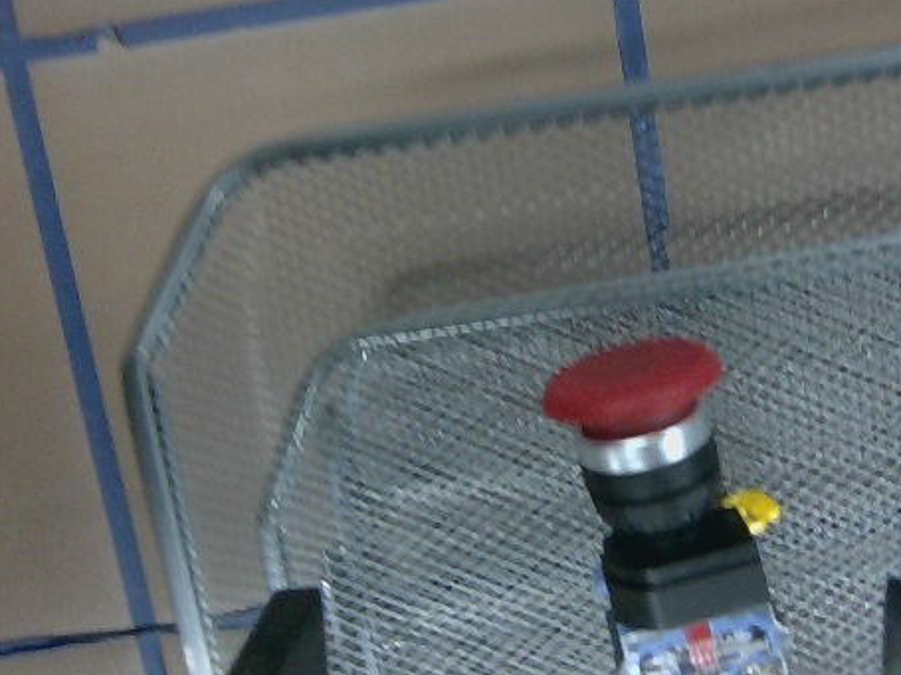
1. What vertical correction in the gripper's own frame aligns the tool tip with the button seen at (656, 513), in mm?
For the arm to point straight at the button seen at (656, 513), its up/down shift in gripper coordinates is 30 millimetres down.
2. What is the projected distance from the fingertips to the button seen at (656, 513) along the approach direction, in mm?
Depth-wise, along the approach, the button seen at (656, 513) lies in front of the fingers by 121 millimetres.
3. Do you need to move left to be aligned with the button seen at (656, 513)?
No
